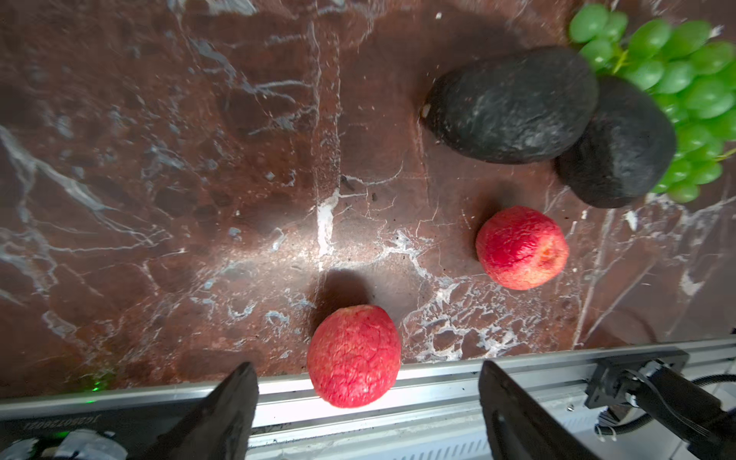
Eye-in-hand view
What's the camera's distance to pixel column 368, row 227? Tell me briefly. Looks like 178 mm.
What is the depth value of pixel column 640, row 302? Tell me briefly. Maybe 319 mm.
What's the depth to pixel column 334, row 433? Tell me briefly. Roughly 227 mm from the viewpoint.
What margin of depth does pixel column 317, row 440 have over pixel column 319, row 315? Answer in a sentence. My estimate is 33 mm.
